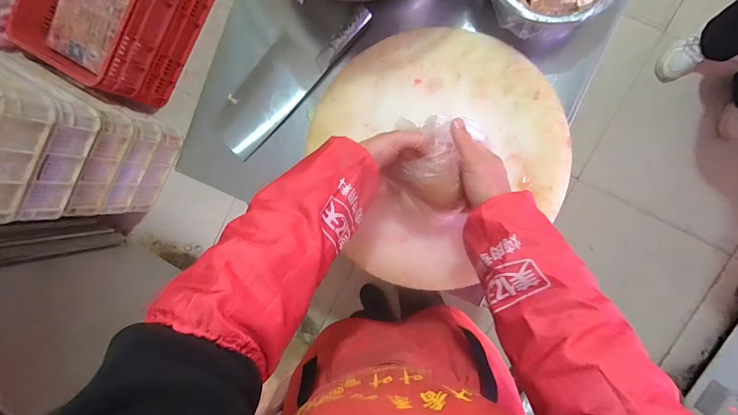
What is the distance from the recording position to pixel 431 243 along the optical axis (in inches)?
21.18

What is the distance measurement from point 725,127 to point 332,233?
1584 mm

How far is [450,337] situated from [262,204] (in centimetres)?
44.7

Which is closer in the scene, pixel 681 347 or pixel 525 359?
pixel 525 359

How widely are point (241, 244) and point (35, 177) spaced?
1119 millimetres

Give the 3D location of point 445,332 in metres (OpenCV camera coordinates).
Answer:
(0.145, 0.238, 0.643)

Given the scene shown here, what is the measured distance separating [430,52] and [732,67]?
130.6 centimetres

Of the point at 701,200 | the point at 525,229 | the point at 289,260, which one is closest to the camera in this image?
the point at 289,260

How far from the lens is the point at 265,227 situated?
12.99 inches

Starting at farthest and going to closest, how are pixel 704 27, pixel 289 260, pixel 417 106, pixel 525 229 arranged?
pixel 704 27
pixel 417 106
pixel 525 229
pixel 289 260

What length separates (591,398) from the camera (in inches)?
11.27

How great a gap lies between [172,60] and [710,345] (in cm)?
233.6

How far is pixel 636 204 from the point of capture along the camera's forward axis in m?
1.298

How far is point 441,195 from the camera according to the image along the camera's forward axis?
0.455 meters

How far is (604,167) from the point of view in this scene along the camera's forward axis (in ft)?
4.186

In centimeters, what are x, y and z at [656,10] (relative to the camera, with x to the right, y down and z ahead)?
(100.8, -69.2, 118.9)

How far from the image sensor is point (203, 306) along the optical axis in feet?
0.869

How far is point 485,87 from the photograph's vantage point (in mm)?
523

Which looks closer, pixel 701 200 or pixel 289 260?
pixel 289 260

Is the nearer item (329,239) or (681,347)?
(329,239)

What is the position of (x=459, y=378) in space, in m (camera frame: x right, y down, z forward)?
(0.138, 0.262, 0.521)

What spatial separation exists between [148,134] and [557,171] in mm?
1397

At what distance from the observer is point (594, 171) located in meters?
1.281
